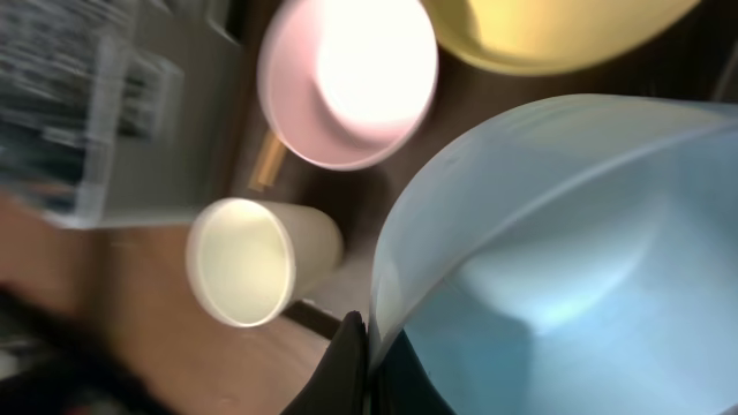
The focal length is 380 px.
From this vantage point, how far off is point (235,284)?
0.24 meters
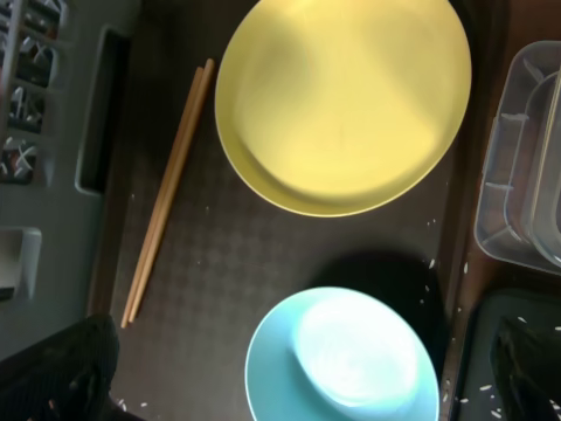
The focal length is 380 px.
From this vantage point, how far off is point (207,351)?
0.31 meters
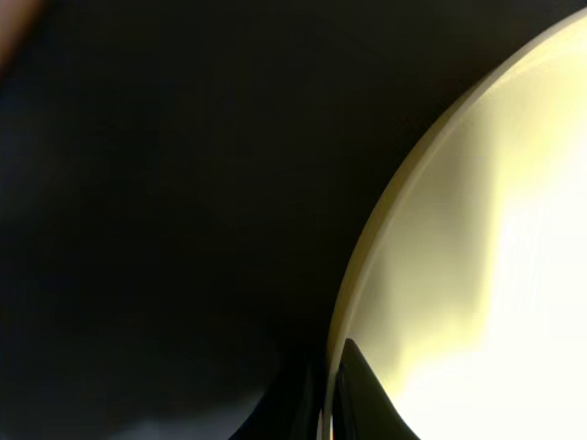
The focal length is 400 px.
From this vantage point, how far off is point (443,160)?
0.10 meters
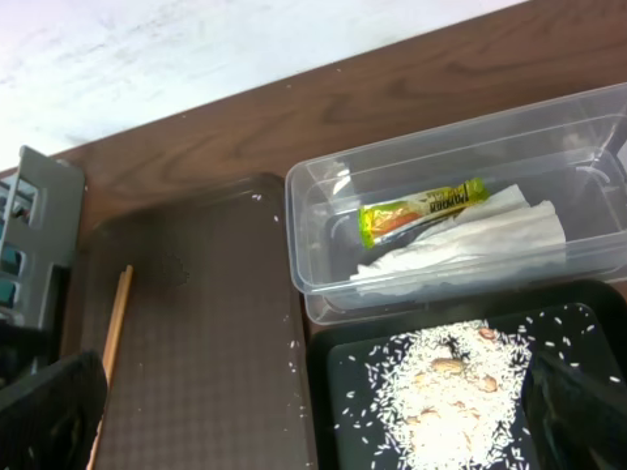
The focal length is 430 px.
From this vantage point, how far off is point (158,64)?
0.55 meters
